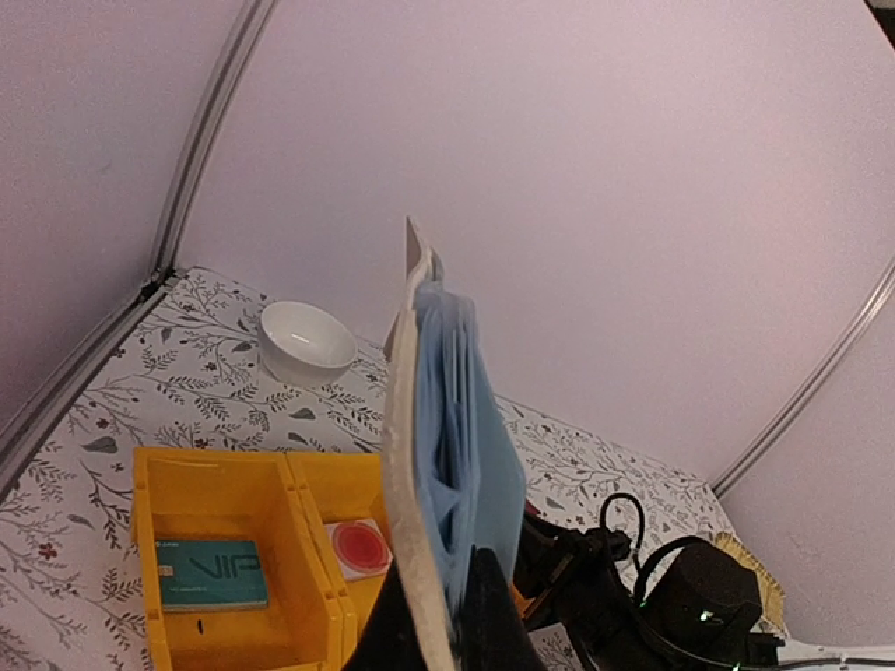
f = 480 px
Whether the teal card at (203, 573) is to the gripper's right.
no
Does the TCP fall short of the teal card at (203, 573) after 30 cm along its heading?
no
